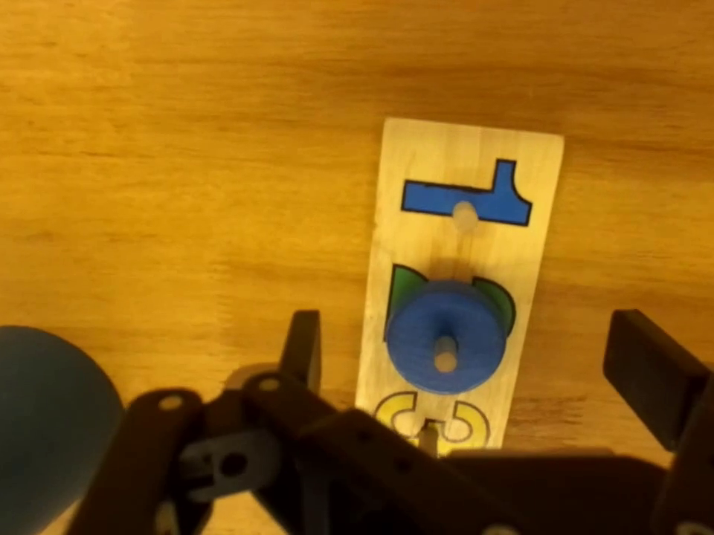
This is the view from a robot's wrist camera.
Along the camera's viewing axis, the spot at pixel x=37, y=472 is 7.3 inches out.
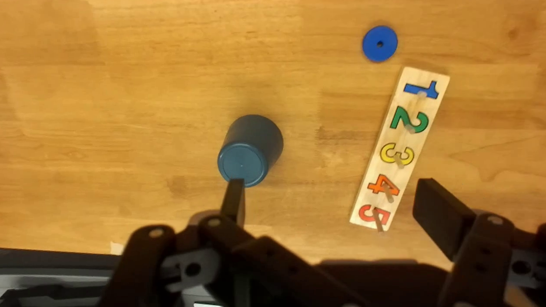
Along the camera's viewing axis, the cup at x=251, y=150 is 13.4 inches out.
